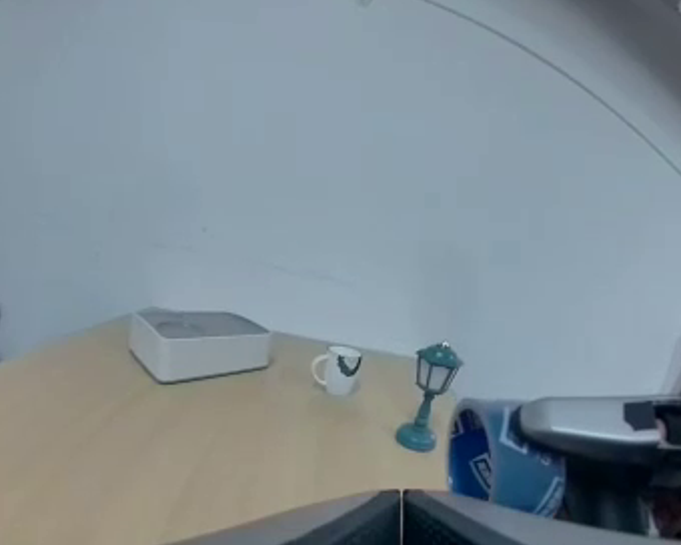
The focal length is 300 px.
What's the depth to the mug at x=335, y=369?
60.2 cm

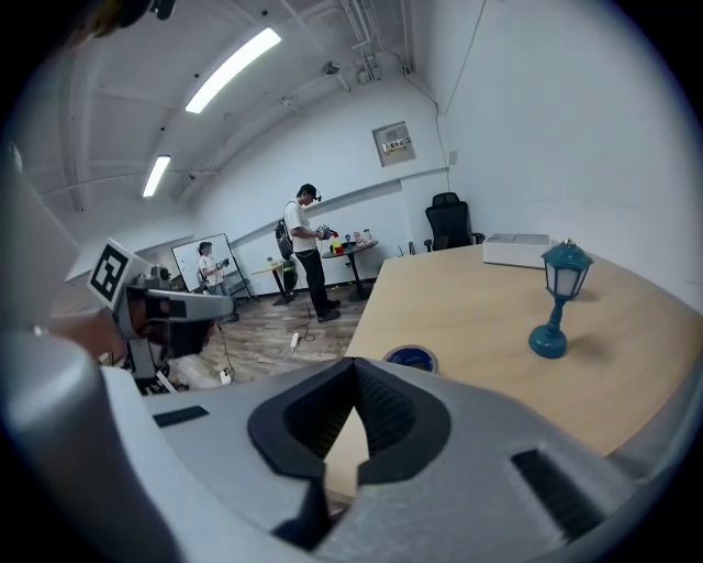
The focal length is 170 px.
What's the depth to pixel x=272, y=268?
276.4 cm

